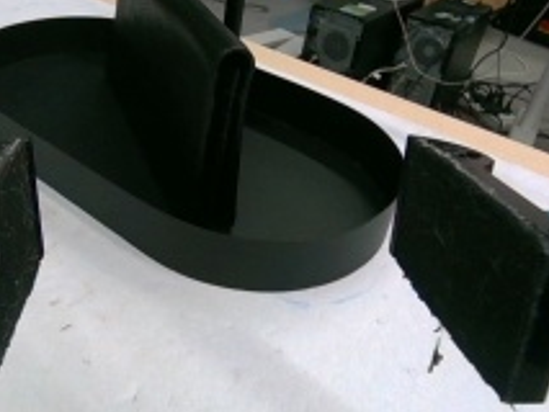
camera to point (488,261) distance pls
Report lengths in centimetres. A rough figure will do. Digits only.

9

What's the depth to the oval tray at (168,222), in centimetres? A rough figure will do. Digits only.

24

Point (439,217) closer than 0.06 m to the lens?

no

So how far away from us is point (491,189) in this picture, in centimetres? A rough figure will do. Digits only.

9

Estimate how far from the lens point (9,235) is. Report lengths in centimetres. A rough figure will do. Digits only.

9

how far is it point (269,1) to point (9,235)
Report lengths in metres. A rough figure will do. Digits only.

2.85

